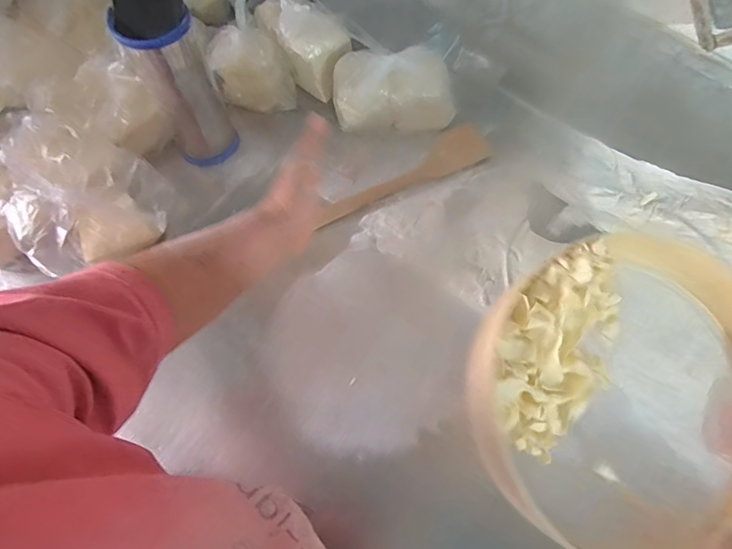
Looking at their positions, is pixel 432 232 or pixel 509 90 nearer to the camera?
pixel 432 232

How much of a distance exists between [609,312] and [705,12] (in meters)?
0.339

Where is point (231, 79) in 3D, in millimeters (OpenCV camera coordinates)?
(-209, -305, 718)

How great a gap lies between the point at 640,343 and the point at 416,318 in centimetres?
30.6

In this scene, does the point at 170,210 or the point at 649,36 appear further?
the point at 170,210

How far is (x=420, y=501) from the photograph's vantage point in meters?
0.514

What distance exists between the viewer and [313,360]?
1.943 feet

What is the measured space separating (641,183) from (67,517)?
2.620 ft

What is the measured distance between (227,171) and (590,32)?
1.879ft

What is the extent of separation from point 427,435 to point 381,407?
0.065m

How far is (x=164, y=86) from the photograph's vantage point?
0.632 m

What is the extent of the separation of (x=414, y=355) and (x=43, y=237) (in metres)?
0.485

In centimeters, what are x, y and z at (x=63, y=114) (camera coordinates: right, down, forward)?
(-42.8, -22.7, 66.5)

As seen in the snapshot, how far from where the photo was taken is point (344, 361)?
0.589 meters

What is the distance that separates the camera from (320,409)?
1.828 feet

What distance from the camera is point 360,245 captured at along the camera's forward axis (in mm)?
665

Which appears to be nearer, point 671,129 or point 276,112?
point 671,129

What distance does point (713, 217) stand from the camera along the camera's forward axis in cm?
62.5

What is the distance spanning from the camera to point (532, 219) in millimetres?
676

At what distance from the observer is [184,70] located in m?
0.596

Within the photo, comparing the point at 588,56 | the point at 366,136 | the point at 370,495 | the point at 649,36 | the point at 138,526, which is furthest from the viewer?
the point at 366,136

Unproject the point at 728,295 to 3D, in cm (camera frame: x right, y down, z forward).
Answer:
(36.6, 2.2, 43.6)

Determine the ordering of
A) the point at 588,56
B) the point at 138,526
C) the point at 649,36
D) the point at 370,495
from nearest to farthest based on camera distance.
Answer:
the point at 138,526 → the point at 370,495 → the point at 649,36 → the point at 588,56
